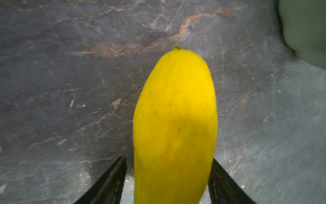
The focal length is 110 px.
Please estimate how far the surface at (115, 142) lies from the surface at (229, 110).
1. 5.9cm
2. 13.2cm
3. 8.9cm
2. 13.2cm
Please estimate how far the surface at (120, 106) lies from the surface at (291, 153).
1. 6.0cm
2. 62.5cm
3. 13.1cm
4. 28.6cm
4. 28.6cm
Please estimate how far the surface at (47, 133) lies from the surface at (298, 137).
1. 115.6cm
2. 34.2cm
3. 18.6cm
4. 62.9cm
2. 34.2cm
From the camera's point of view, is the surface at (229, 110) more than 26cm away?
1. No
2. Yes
1. No
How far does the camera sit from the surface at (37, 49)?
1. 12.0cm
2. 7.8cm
2. 7.8cm
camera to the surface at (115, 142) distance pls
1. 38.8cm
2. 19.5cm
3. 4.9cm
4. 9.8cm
4. 9.8cm
